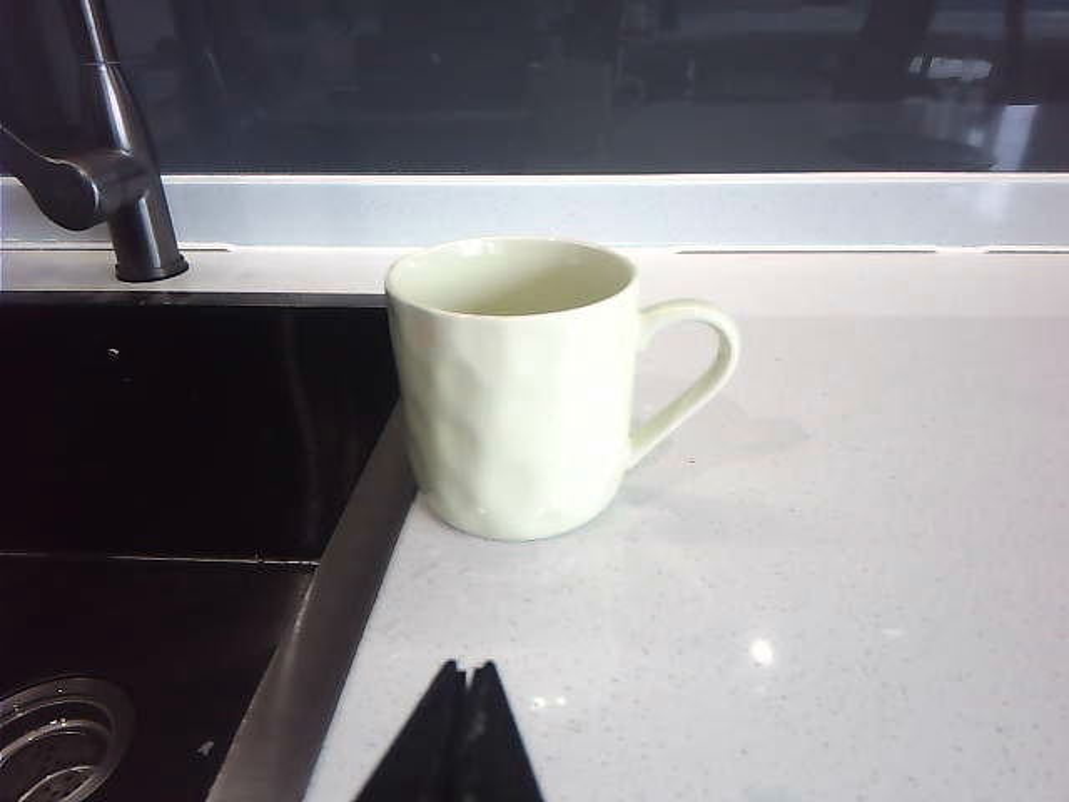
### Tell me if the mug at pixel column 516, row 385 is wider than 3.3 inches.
yes

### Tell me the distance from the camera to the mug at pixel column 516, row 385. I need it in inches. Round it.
9 inches

